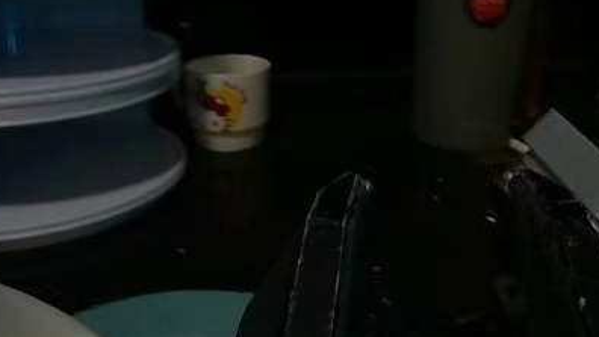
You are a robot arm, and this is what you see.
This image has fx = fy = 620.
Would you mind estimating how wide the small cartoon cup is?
About 0.08 meters across.
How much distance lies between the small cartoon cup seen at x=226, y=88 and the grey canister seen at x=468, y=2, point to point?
approx 0.25 meters
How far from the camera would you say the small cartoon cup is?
Around 0.59 meters.
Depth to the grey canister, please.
0.60 meters, roughly.
